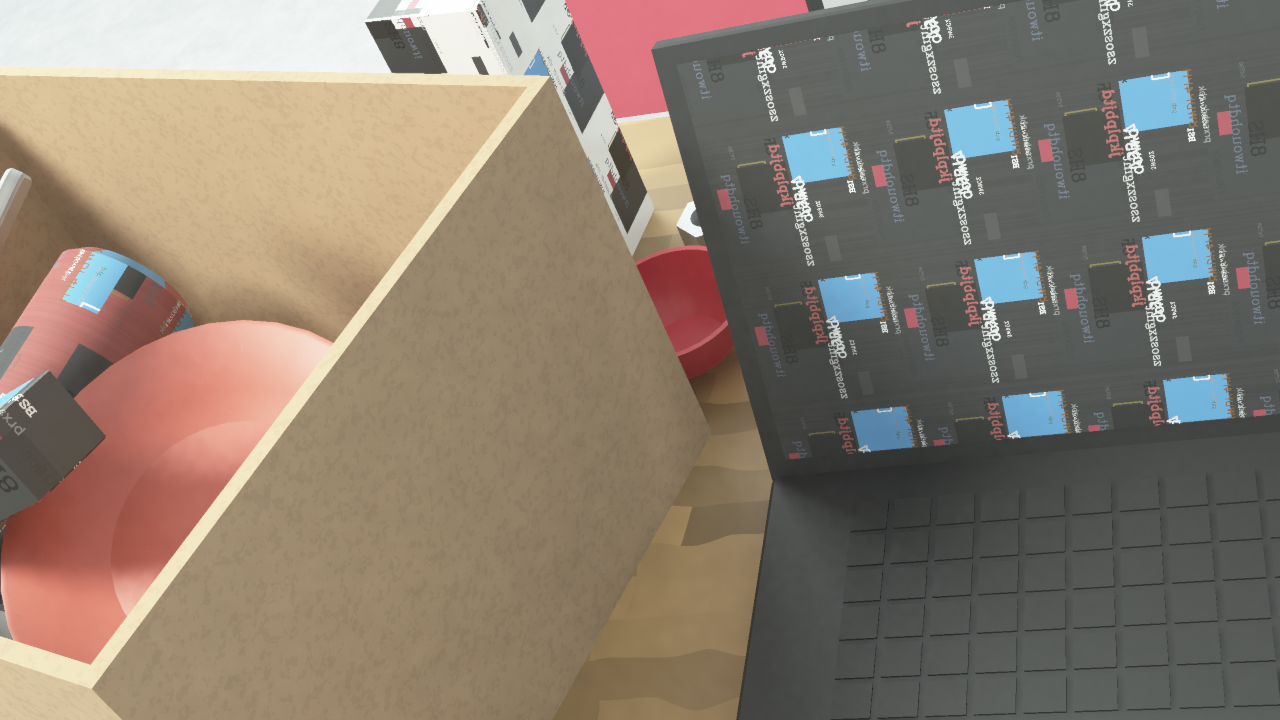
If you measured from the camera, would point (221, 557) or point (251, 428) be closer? That's point (221, 557).
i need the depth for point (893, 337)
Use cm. Approximately 69.9 cm.
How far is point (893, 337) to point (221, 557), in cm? Close to 30.4 cm.
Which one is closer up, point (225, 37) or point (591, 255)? Point (591, 255), by the look of it.
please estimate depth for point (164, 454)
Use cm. Depth: 75.8 cm.
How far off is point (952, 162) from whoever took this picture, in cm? That's 65.2 cm.
